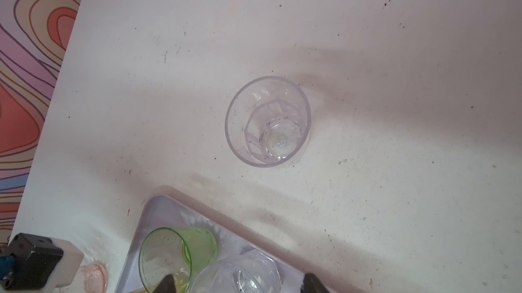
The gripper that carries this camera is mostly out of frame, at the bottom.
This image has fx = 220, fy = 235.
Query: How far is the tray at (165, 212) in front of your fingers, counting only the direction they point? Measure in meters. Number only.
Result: 0.215
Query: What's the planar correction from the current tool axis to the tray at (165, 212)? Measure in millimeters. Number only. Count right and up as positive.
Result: [-116, -136]
